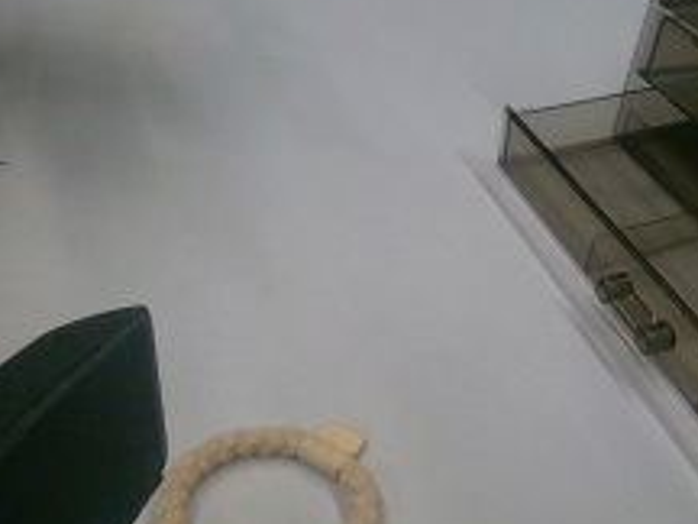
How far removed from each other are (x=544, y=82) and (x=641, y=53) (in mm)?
81

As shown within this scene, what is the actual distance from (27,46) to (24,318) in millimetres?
201

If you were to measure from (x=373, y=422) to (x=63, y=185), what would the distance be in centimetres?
17.2

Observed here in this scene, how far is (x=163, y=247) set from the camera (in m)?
0.28

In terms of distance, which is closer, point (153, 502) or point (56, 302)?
point (153, 502)

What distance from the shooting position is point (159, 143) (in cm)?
32.9

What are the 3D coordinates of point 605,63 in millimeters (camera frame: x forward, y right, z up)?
(410, 154, 119)

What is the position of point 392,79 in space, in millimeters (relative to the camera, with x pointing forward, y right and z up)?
(382, 25, 98)

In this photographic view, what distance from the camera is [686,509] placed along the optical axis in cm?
19.9

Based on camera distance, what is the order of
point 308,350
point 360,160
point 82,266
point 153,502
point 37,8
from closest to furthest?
1. point 153,502
2. point 308,350
3. point 82,266
4. point 360,160
5. point 37,8

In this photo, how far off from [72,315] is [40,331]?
0.01 metres

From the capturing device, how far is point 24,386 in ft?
0.24

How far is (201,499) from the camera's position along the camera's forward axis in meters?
0.20

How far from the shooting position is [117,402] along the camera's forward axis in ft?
0.26

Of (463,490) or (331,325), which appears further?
(331,325)

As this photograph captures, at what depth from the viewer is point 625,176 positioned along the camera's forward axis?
1.033 ft

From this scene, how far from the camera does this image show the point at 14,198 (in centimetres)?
29.7

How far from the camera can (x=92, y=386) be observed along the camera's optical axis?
0.08 metres

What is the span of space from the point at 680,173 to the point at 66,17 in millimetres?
339

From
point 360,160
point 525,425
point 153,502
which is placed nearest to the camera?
point 153,502

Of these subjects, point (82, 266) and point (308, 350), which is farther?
point (82, 266)

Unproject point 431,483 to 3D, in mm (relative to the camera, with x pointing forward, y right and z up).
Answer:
(204, 25, -65)

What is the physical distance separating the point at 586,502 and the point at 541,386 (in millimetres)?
44
